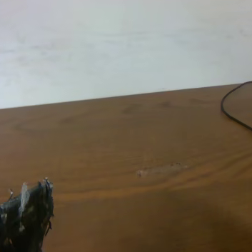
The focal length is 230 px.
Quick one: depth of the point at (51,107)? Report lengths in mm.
Looking through the camera, the point at (51,107) is about 612 millimeters away.

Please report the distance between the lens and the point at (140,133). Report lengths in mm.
The distance between the lens and the point at (140,133) is 459 millimeters.

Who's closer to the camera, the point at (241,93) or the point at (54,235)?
Of the point at (241,93) and the point at (54,235), the camera is closer to the point at (54,235).

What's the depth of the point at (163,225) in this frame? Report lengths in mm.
The point at (163,225) appears at a camera distance of 276 millimeters.

